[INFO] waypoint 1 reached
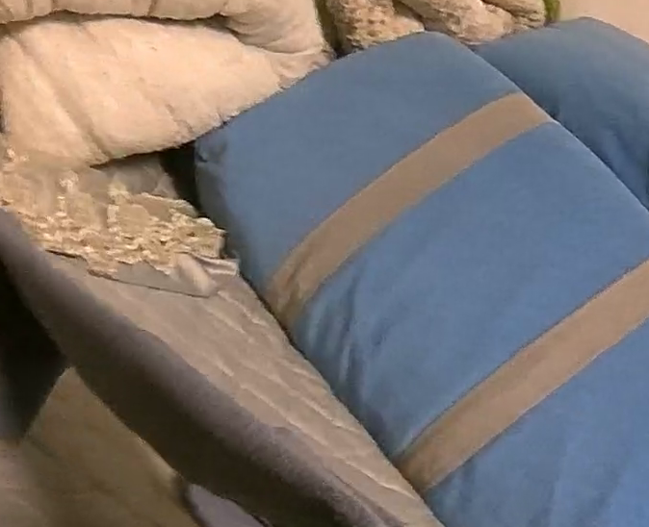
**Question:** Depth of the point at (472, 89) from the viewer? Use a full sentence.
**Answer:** The point at (472, 89) lies at roughly 694 mm from the camera.

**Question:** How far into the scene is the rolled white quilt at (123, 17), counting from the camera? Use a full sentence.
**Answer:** The depth of the rolled white quilt at (123, 17) is 593 mm.

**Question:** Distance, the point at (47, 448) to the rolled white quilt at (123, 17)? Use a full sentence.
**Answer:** Going straight from the point at (47, 448) to the rolled white quilt at (123, 17) covers 426 mm.

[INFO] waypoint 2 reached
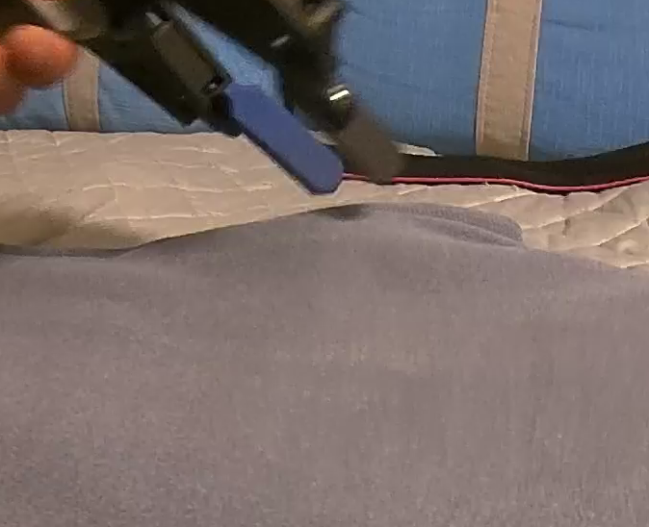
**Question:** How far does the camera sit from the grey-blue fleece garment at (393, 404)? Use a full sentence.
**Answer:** From the viewpoint of this photo, the grey-blue fleece garment at (393, 404) is 166 mm away.

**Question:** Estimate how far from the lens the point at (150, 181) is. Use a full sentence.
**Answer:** The point at (150, 181) appears at a camera distance of 457 mm.

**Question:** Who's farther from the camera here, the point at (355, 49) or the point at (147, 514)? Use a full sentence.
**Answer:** Measured from the camera, the farther of the point at (355, 49) and the point at (147, 514) is the point at (355, 49).

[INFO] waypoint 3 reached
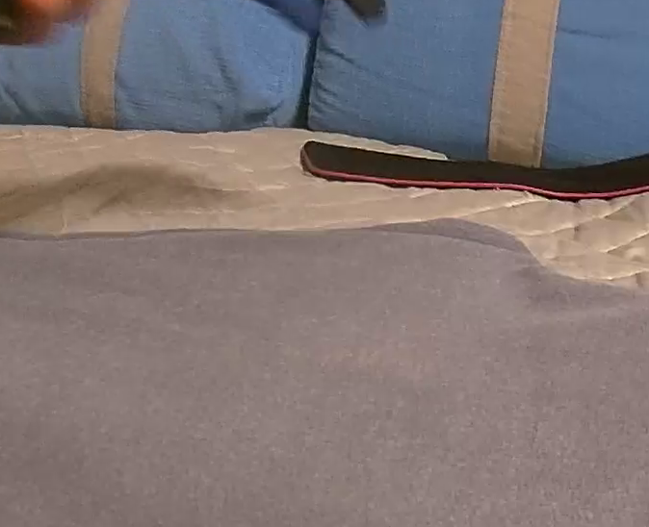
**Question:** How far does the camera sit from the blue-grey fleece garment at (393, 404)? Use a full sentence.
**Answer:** By my estimate, the blue-grey fleece garment at (393, 404) is 180 mm from the camera.

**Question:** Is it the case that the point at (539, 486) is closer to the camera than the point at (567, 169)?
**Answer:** yes

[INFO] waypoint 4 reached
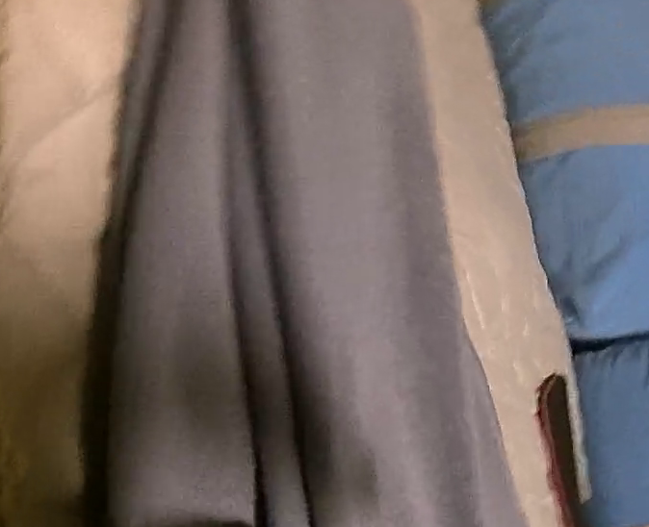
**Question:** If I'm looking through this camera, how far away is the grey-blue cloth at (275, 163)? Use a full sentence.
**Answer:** Along the camera's viewing axis, the grey-blue cloth at (275, 163) is 182 mm out.

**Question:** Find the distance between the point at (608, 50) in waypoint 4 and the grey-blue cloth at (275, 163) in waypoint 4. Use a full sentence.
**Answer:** The straight-line distance between the point at (608, 50) in waypoint 4 and the grey-blue cloth at (275, 163) in waypoint 4 is 599 mm.

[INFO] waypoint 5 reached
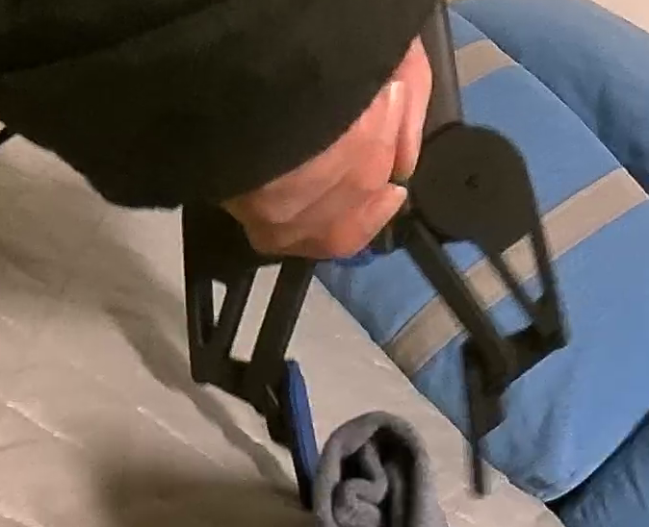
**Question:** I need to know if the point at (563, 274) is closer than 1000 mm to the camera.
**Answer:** yes

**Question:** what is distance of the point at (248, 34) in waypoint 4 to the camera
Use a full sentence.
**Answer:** The point at (248, 34) in waypoint 4 appears at a camera distance of 189 mm.

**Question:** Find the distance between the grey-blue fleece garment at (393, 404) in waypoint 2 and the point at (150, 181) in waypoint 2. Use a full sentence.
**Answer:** The distance of the grey-blue fleece garment at (393, 404) in waypoint 2 from the point at (150, 181) in waypoint 2 is about 331 mm.

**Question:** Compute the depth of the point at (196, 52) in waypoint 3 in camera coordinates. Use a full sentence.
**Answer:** In camera coordinates, the point at (196, 52) in waypoint 3 has a depth of 624 mm.

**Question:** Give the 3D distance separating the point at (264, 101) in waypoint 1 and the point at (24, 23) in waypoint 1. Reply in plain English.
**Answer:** Straight-line distance, the point at (264, 101) in waypoint 1 to the point at (24, 23) in waypoint 1: 253 mm.

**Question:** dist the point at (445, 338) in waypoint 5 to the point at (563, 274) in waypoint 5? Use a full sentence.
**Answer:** The real-world distance between the point at (445, 338) in waypoint 5 and the point at (563, 274) in waypoint 5 is approximately 129 mm.

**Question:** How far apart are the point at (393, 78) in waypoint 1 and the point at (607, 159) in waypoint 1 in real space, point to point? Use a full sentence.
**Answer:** The point at (393, 78) in waypoint 1 and the point at (607, 159) in waypoint 1 are 247 mm apart.

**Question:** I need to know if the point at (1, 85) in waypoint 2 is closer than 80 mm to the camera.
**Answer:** no

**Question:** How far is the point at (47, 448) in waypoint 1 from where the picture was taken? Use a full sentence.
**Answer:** The z-distance from the camera to the point at (47, 448) in waypoint 1 is 295 mm.

